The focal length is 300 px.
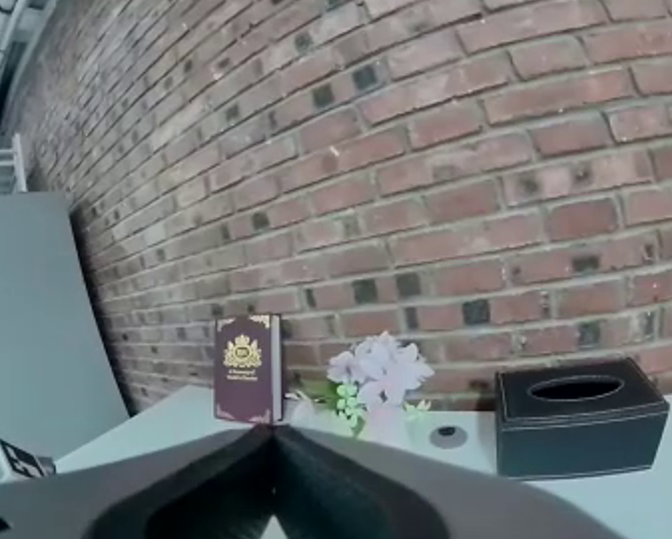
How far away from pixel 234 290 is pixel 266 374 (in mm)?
211

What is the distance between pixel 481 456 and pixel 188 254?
72.4 centimetres

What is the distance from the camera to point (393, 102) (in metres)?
0.454

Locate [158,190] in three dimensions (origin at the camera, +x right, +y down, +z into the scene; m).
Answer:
(-0.458, -0.214, 0.689)

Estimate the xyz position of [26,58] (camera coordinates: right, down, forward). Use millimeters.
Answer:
(-1684, -1267, 953)

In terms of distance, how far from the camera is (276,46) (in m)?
0.496

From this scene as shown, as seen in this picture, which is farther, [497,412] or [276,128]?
[276,128]

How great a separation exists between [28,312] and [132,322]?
354 millimetres

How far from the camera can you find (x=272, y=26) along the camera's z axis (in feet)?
1.600

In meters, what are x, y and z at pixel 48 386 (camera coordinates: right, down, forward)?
(-0.907, 0.382, 0.657)

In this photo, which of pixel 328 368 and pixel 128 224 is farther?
pixel 128 224

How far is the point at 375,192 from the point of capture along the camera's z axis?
49.7 cm

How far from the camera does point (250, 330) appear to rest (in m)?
0.586

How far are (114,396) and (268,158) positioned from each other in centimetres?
101.8

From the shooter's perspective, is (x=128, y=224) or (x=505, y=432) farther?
(x=128, y=224)

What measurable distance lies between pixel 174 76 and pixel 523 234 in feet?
2.619

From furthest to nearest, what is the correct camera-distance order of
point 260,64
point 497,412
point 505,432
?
point 260,64
point 497,412
point 505,432

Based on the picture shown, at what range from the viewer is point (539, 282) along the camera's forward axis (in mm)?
431

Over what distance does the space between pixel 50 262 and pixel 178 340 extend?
0.552 meters

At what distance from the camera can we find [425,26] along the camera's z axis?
405 millimetres

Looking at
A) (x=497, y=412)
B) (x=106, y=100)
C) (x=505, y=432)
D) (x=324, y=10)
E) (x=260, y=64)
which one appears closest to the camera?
(x=505, y=432)

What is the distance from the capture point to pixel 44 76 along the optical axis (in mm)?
873

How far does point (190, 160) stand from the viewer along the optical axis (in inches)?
24.66
